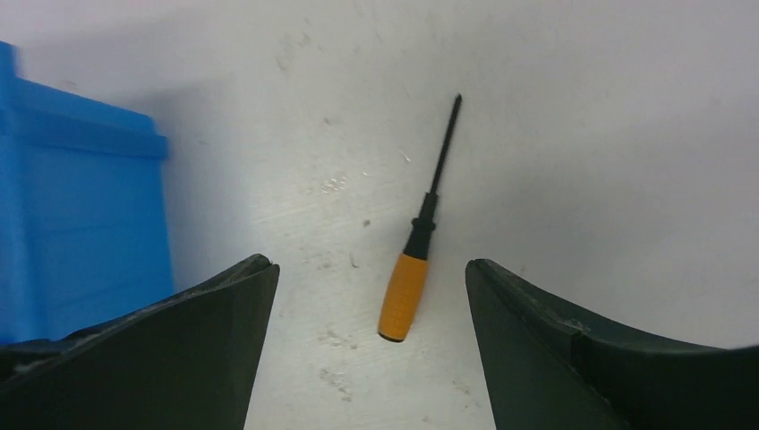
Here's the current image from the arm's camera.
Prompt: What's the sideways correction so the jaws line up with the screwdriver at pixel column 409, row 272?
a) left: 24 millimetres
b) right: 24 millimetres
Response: b) right: 24 millimetres

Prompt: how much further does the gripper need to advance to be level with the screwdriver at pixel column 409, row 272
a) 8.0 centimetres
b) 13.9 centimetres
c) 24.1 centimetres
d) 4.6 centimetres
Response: d) 4.6 centimetres

